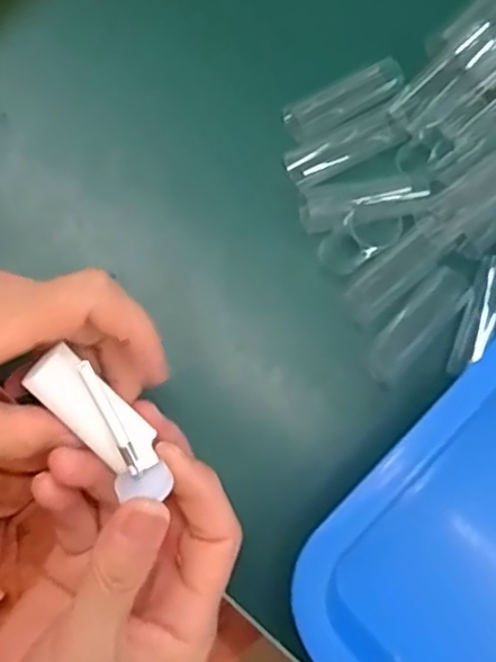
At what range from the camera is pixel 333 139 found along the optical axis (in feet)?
1.114

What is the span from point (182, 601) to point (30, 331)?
0.115 meters

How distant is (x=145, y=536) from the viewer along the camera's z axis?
246mm

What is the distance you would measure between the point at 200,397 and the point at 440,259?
0.426 feet

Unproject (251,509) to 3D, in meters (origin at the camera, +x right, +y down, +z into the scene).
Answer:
(-0.001, 0.079, 0.332)

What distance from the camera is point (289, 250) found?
1.107 feet

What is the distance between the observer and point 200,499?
265 millimetres

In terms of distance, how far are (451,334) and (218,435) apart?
0.391ft

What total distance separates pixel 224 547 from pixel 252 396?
8.3 centimetres

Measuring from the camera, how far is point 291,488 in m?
0.334

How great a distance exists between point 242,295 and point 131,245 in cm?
5.9

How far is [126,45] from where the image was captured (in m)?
0.338

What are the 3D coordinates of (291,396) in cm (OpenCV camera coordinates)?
(1.9, 2.9, 33.7)

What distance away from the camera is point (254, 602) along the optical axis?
0.326 m

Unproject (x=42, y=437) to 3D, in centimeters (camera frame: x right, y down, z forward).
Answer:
(-7.8, 3.9, 25.8)

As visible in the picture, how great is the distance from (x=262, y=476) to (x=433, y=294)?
0.383 feet

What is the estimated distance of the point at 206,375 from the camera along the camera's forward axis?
0.333 meters

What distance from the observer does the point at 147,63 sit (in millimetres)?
341
